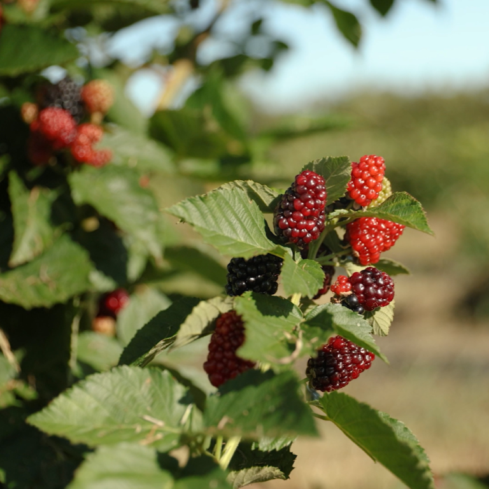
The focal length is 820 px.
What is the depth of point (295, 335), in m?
0.302
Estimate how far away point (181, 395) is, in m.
0.309
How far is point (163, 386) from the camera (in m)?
0.306
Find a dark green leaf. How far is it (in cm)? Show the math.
Pixel: (118, 409)
Edge pixels: (29, 416), (188, 403)
Apparent size = √((188 - 29)² + (416 - 403)²) = 160 px
True size ≈ 5.8 cm
Distance = focal length · true size / apparent size = 820 · 5.8 / 160 = 29.7 cm
